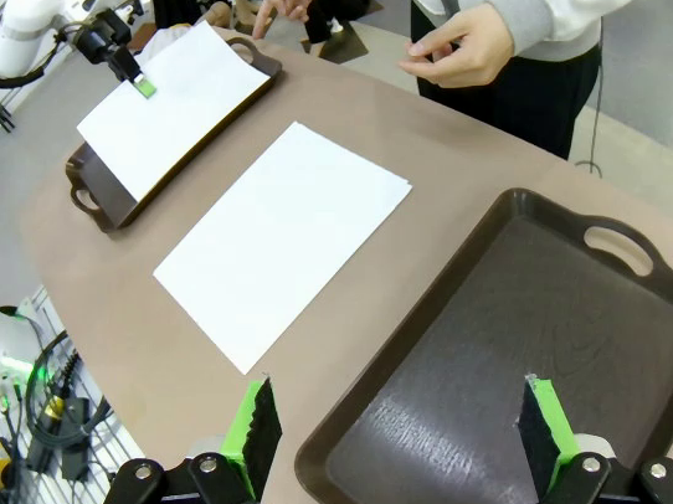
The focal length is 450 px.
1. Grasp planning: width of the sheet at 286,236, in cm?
Somewhere near 29.8 cm.
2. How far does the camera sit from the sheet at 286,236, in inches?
21.1 in.
